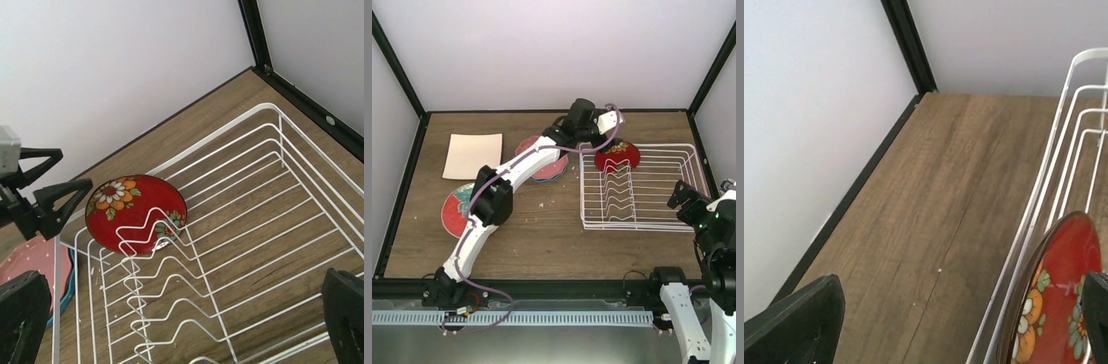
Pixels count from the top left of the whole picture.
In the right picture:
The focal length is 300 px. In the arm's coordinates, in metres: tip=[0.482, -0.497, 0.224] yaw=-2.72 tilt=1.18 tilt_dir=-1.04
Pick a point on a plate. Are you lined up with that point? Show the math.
Plate: pixel (1056, 310)
Where the gripper would land if lowered vertically: (997, 344)
Error right in the image ≈ 0.033 m
Error up in the image ≈ 0.029 m
Image right, in the arm's axes = (cos(yaw), sin(yaw)) = (cos(-2.72), sin(-2.72)) = (-0.912, -0.409)
Image up, in the arm's axes = (-sin(yaw), cos(yaw)) = (0.409, -0.912)
Move = error right × image right + error up × image up = 0.033 × (-0.912, -0.409) + 0.029 × (0.409, -0.912) = (-0.018, -0.040) m
Target = tip + move = (0.482, -0.497) + (-0.018, -0.040) = (0.464, -0.537) m
Distance to move = √((-0.018)² + (-0.040)²) = 0.044 m
Lined up (within 0.02 m)? 0.044 ≥ 0.02, so no
